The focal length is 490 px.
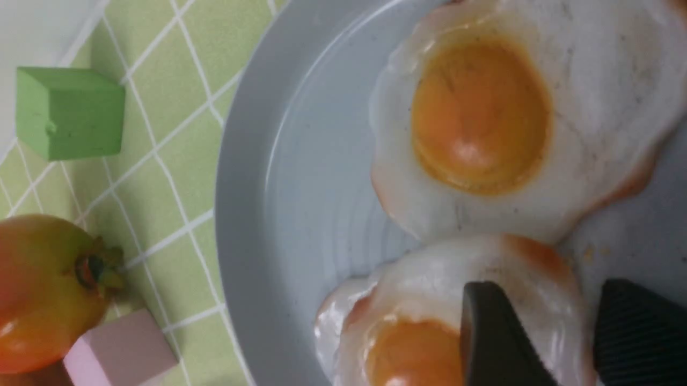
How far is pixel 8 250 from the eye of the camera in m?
0.23

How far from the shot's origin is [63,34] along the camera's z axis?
0.25 metres

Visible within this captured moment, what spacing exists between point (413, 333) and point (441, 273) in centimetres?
1.7

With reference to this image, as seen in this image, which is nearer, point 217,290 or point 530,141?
point 530,141

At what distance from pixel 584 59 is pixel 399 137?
5.3 centimetres

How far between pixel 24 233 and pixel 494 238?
0.746 ft

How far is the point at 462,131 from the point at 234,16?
108 mm

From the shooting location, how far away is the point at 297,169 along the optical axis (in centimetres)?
17.7

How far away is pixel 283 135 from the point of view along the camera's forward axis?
176mm

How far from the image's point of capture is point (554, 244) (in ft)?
0.42

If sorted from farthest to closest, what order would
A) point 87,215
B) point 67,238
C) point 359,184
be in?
point 87,215
point 67,238
point 359,184

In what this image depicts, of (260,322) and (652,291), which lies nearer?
(652,291)

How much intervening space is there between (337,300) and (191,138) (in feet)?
0.33

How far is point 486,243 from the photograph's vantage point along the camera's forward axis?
121 millimetres

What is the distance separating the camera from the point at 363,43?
0.490 feet

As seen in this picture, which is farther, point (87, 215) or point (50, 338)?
point (87, 215)

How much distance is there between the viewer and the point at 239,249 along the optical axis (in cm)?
18.7

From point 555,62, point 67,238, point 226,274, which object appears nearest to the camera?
point 555,62

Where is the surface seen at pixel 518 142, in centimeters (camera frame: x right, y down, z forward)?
(4.1, -1.5, 12.2)

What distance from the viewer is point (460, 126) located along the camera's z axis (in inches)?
5.05

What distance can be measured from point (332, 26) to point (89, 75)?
0.15 meters

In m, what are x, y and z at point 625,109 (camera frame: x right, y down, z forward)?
(0.060, -0.021, 0.109)

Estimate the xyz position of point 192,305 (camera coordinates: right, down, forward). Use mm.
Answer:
(-79, 51, 239)
